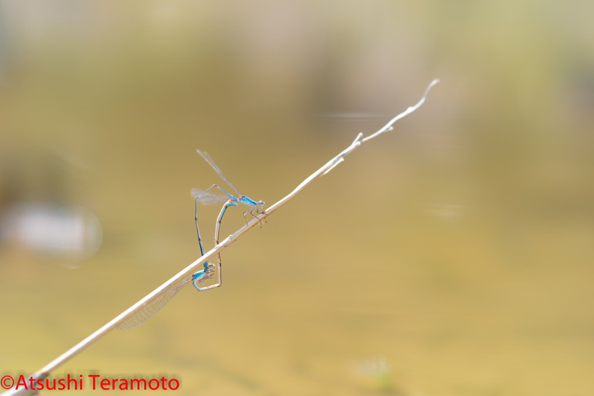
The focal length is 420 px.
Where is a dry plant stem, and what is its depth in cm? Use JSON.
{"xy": [219, 246], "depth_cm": 10.2}
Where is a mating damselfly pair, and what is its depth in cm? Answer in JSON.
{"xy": [208, 266], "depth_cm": 10.5}
